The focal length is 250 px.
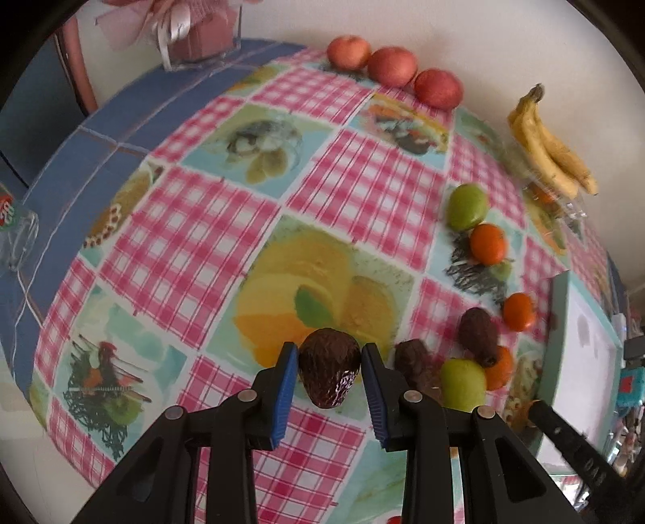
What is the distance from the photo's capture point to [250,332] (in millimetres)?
153

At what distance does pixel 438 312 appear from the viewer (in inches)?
7.01

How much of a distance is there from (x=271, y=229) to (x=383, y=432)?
0.153 meters

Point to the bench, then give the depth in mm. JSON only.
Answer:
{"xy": [226, 226], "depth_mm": 172}

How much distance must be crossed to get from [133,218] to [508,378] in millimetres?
335

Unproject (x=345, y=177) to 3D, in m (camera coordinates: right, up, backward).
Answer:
(0.017, 0.093, -0.204)

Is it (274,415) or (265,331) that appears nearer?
(274,415)

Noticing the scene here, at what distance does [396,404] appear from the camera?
71 millimetres

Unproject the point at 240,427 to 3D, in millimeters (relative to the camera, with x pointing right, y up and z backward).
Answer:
(-25, -41, -58)

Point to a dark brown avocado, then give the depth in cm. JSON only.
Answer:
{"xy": [329, 373], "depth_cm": 11.4}

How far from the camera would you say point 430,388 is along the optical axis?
0.124 m

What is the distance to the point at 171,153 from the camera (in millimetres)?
187

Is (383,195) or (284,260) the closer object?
(284,260)

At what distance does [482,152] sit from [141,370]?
1.485 feet

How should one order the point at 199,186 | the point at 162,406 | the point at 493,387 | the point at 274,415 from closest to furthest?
1. the point at 274,415
2. the point at 162,406
3. the point at 493,387
4. the point at 199,186

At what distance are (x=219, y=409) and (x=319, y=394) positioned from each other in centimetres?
6.2

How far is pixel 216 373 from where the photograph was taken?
141 mm

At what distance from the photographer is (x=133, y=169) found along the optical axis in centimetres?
17.7

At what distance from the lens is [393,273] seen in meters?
0.182
